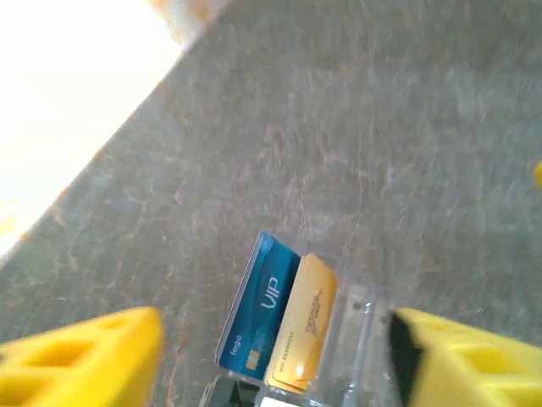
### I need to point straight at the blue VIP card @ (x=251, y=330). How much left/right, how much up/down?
Left by 0.013 m, then down by 0.092 m

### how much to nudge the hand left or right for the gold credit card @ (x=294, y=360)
Right by 0.015 m

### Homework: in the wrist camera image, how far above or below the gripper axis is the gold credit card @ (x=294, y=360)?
Down by 0.114 m

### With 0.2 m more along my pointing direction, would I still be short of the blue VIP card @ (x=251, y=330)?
Nope

